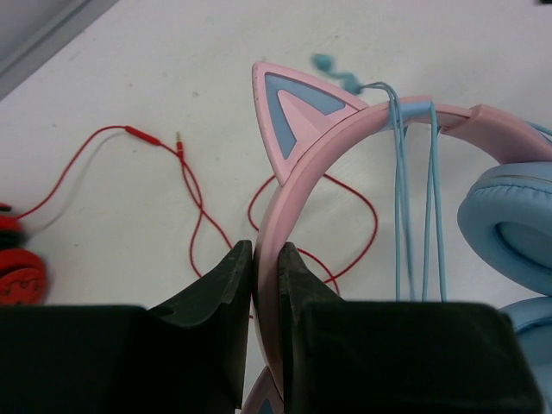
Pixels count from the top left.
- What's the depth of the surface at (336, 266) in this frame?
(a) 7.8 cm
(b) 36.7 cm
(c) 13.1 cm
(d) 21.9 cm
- b
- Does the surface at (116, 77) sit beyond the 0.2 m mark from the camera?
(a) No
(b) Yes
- b
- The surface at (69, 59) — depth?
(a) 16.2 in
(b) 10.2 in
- a
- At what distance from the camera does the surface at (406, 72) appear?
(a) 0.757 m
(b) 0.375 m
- b
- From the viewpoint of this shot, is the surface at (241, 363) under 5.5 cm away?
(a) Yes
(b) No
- b
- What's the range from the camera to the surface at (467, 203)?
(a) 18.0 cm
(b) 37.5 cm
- a
